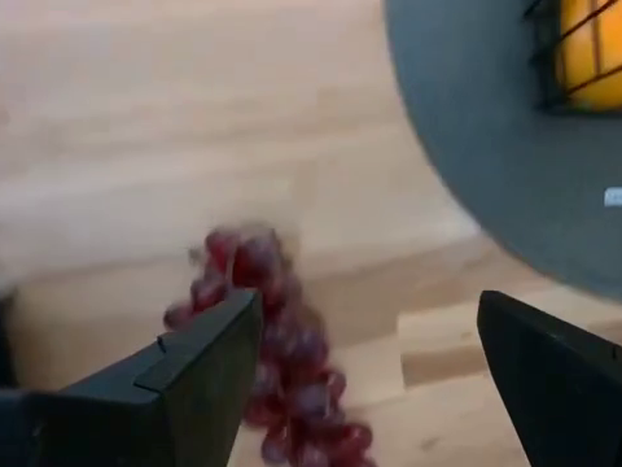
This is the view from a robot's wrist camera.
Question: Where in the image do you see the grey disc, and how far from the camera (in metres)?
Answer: (508,195), 0.234 m

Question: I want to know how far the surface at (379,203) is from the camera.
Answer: The surface at (379,203) has a depth from the camera of 0.232 m.

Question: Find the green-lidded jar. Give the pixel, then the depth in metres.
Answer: I can't tell, because I don't see any green-lidded jar.

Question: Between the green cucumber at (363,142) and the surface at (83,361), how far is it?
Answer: I don't see a green cucumber.

